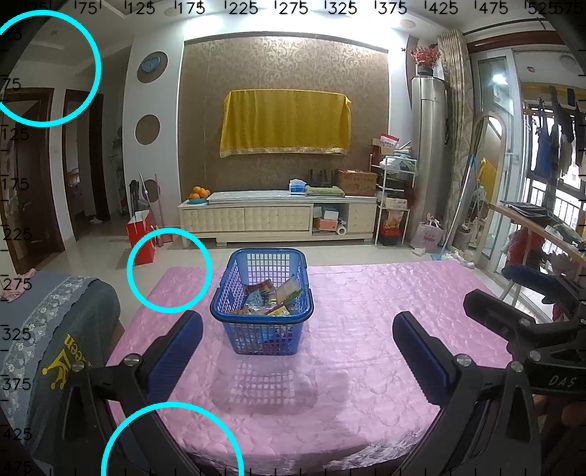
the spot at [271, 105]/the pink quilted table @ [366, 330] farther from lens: the spot at [271, 105]
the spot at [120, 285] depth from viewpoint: 1.22 meters
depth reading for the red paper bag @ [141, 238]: 1.43 meters
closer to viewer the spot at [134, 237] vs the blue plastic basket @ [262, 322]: the blue plastic basket @ [262, 322]
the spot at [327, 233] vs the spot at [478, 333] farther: the spot at [327, 233]
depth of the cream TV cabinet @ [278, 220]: 1.83 meters
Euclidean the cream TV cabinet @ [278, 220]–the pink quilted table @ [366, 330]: 1.44 meters
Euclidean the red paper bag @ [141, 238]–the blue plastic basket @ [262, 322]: 1.58 meters
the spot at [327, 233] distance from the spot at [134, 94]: 2.40 meters
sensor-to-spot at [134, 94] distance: 1.39 meters
